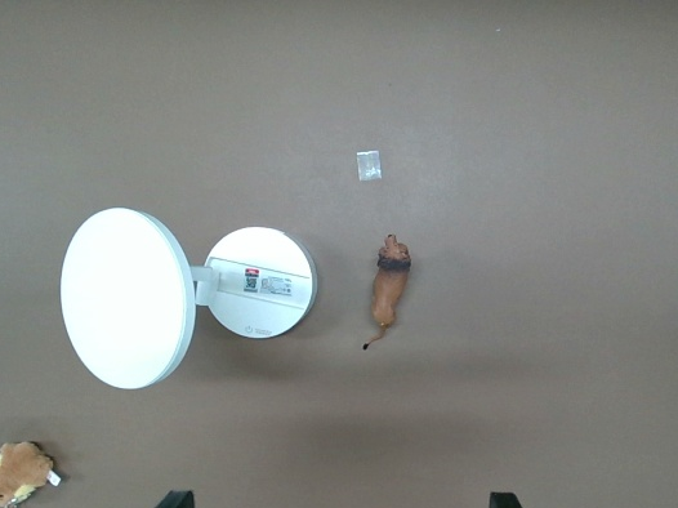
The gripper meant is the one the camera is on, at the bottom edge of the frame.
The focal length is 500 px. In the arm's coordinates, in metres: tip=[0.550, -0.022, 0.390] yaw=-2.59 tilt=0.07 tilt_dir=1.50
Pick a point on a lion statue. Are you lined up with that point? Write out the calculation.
Lion statue: at (389, 288)
Going straight down, the gripper lands at: (379, 325)
Offset right in the picture ≈ 0.012 m
Offset up in the picture ≈ 0.039 m
Picture right, in the arm's axes = (cos(yaw), sin(yaw)) = (cos(-2.59), sin(-2.59)) = (-0.852, -0.524)
Picture up, in the arm's axes = (-sin(yaw), cos(yaw)) = (0.524, -0.852)
Move = offset right × picture right + offset up × picture up = 0.012 × (-0.852, -0.524) + 0.039 × (0.524, -0.852) = (0.010, -0.040) m
Target = tip + move = (0.550, -0.022) + (0.010, -0.040) = (0.560, -0.062) m
Length of the move = √(0.010² + (-0.040)²) = 0.041 m
Lined up (within 0.02 m)? 0.041 ≥ 0.02, so no
